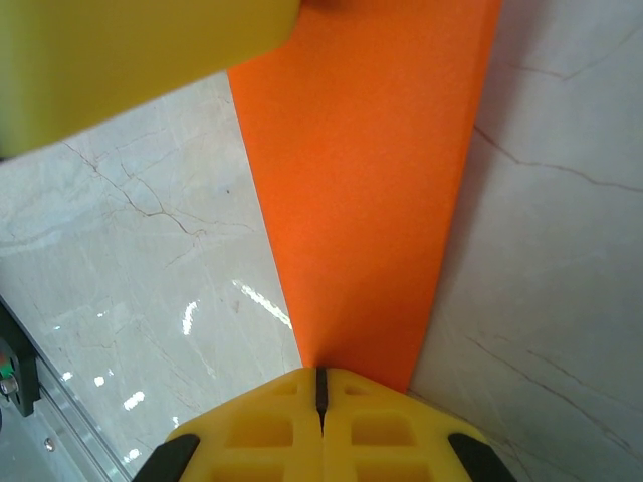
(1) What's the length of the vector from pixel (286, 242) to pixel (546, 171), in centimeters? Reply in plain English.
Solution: It comes to 5.0 cm.
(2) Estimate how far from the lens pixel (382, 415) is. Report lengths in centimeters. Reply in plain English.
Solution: Its depth is about 7.0 cm.
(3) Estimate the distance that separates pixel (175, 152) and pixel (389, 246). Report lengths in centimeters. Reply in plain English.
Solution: 6.8 cm or so.
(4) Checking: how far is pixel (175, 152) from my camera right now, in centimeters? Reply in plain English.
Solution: It's 10.8 cm away.
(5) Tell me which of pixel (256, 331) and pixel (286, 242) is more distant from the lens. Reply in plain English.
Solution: That would be pixel (256, 331).
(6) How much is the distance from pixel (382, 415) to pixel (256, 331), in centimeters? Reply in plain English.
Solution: Just about 4.7 cm.
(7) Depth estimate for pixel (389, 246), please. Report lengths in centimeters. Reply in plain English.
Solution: Maybe 7.1 cm.
